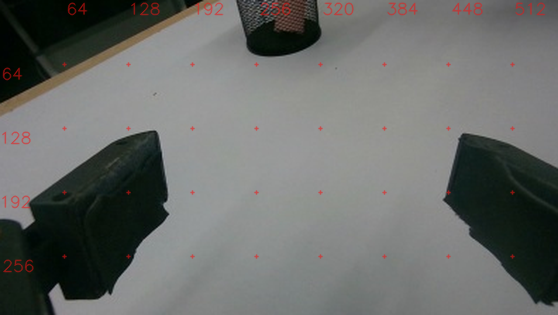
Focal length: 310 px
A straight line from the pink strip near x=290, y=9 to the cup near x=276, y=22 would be 1.8 centimeters long.
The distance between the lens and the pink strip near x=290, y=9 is 29.3 centimeters.
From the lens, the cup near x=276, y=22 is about 30.2 centimeters away.
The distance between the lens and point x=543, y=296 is 6.1 centimeters.
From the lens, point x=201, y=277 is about 15.7 centimeters away.
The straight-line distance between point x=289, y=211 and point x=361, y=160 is 5.7 centimeters.
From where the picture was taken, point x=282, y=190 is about 18.8 centimeters away.
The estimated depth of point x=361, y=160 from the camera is 19.4 centimeters.
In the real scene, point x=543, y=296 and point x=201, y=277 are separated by 13.7 centimeters, point to point.
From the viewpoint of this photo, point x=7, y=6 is 122.5 centimeters away.
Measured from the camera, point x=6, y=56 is 128.4 centimeters away.
